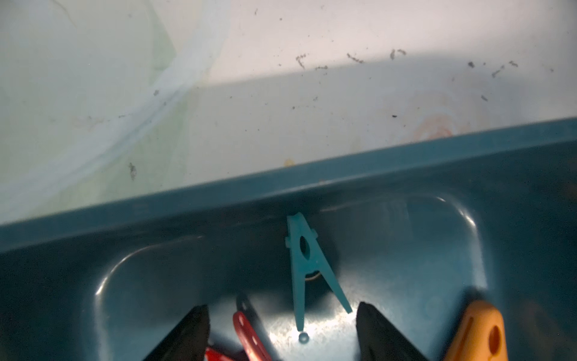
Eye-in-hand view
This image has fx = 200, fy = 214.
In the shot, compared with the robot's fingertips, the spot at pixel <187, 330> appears lower.
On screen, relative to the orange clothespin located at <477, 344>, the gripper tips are higher.
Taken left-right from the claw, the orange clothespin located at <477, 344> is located 10 centimeters right.
